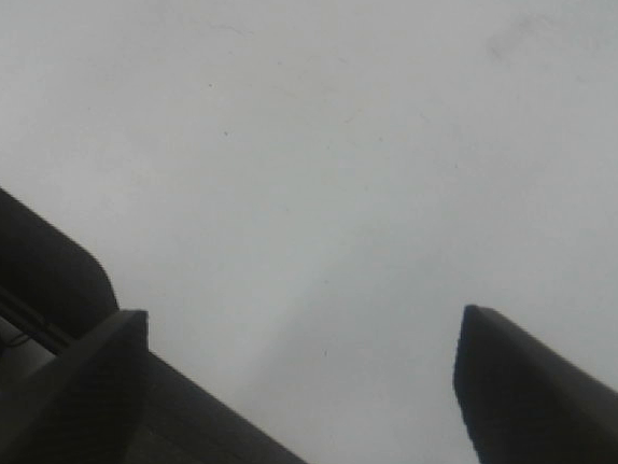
the surface at (x=87, y=461) observed depth: 90 millimeters
the surface at (x=196, y=122) camera range: 337 millimeters
the surface at (x=492, y=215) observed depth: 367 millimeters
the surface at (x=549, y=131) z distance from camera: 381 millimeters
depth at the surface at (x=221, y=131): 339 millimeters
